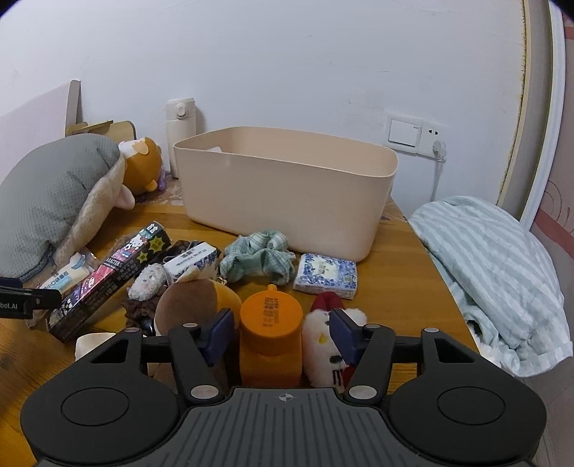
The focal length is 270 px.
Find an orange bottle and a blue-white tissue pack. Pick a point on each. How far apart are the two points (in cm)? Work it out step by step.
Orange bottle: at (272, 317), depth ≈ 15.5 cm
Blue-white tissue pack: at (319, 273), depth ≈ 28.6 cm
Difference across the image ≈ 4.7 cm
Depth difference = 28.6 - 15.5 = 13.1 cm
Distance = sqrt(difference across the image^2 + depth difference^2) = sqrt(4.7^2 + 13.1^2) = 13.9 cm
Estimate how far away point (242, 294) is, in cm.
27.8
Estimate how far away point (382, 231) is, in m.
0.41
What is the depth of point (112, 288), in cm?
21.8
